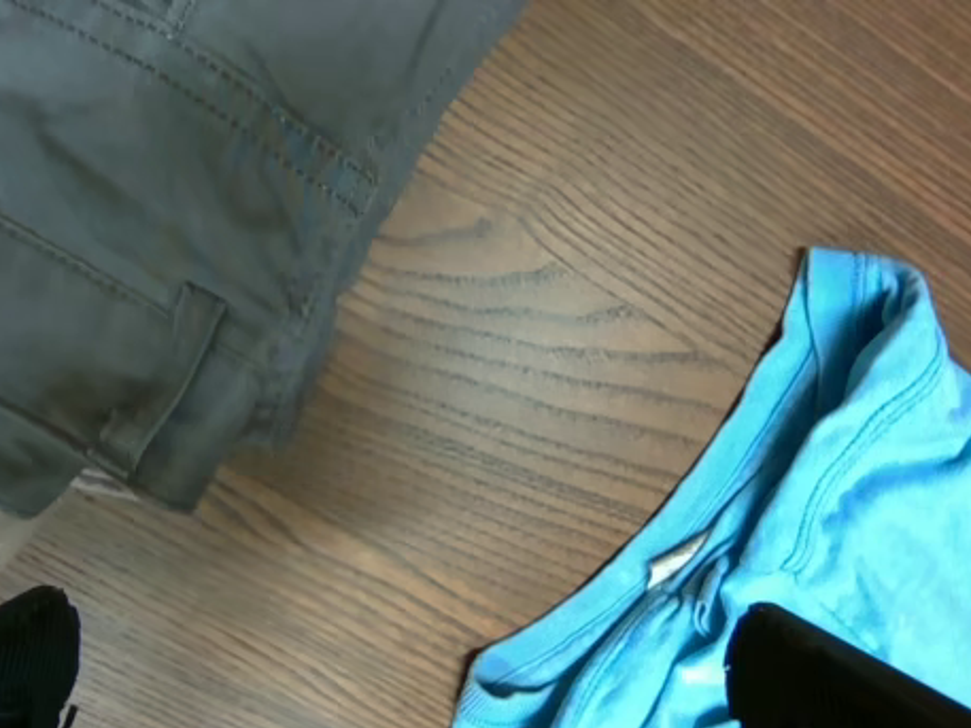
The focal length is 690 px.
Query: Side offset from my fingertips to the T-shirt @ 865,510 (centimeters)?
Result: right: 17.2 centimeters
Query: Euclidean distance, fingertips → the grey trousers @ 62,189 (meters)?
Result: 0.124 meters
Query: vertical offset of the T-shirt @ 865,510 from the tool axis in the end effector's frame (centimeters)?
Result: down: 8.3 centimeters
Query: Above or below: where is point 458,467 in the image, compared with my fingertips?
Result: above
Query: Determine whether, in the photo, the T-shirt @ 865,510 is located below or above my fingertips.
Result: above
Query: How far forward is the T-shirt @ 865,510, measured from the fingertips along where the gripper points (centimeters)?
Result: 13.9 centimeters
